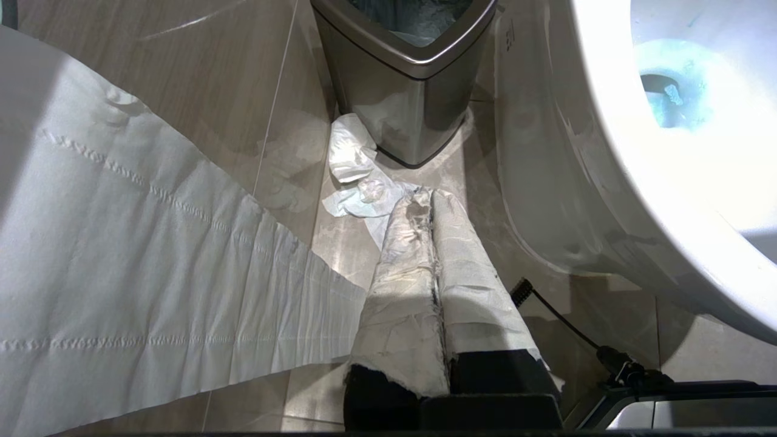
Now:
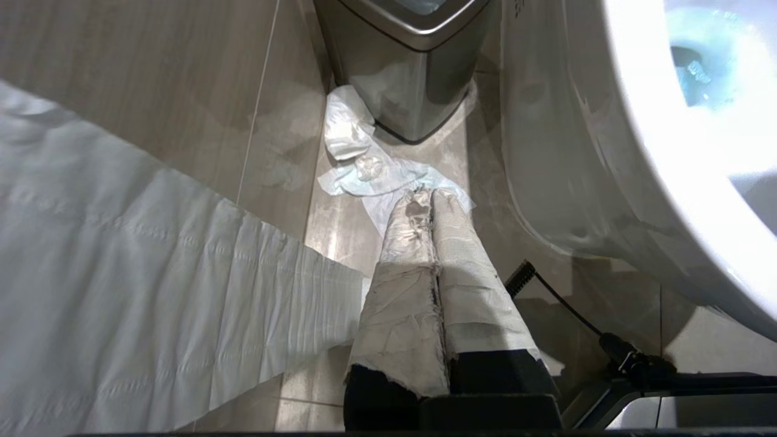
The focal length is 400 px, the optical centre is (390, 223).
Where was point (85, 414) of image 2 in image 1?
[139, 352]
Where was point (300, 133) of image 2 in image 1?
[306, 158]
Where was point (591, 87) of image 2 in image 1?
[572, 107]
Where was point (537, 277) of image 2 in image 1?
[535, 294]
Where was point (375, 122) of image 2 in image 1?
[377, 148]
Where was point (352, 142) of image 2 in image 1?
[355, 166]
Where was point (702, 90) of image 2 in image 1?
[679, 112]
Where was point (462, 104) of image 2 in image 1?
[459, 131]
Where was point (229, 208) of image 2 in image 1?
[252, 203]
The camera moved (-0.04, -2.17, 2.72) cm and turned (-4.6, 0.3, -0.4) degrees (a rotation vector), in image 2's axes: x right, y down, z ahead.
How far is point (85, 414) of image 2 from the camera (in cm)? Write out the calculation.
Match in image 1: (139, 352)
Lens distortion: small
Without the rotation = (139, 352) rotated by (4.6, -0.3, 0.4) degrees = (141, 316)
Shift in y = 316 - 414 = -98 px
Pixels from centre = 316 - 223 = 93 px
Depth = (focal length * move down - pixels from centre * move ahead) / shift = (400 * (-2.17) - 93 * 2.72) / (-98) = (-868 - 252.96) / (-98) = -1120.96 / (-98) = 11.4 cm
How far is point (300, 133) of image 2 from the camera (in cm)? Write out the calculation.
Match in image 1: (306, 158)
Lens distortion: small
Without the rotation = (306, 158) rotated by (4.6, -0.3, 0.4) degrees = (303, 124)
Shift in y = 124 - 133 = -9 px, too small to triangulate
Estimated depth: about 60.8 cm
